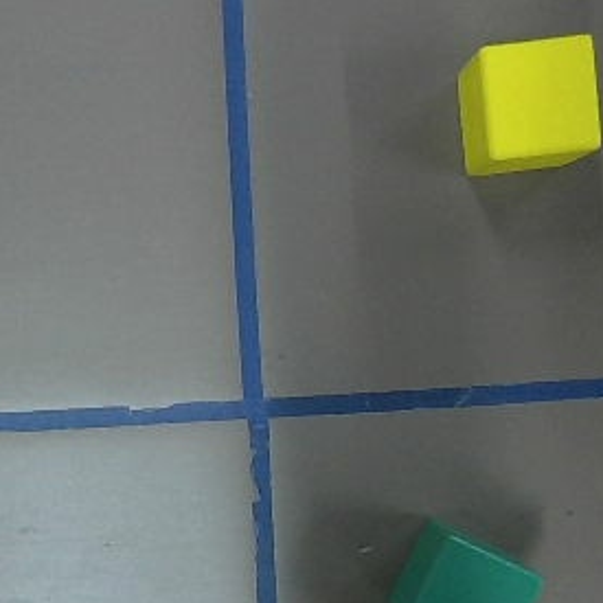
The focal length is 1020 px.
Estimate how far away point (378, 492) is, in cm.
50.9
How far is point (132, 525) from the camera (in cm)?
51.2
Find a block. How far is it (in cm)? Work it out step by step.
Pixel: (527, 95)
Edge pixels: (461, 113), (596, 97)
Size in the image = sqrt((596 - 461)^2 + (113 - 97)^2) = 136 px
True size: about 5.9 cm
Depth = focal length * true size / size in the image = 1020 * 5.9 / 136 = 44.2 cm
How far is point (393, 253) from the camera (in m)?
0.50
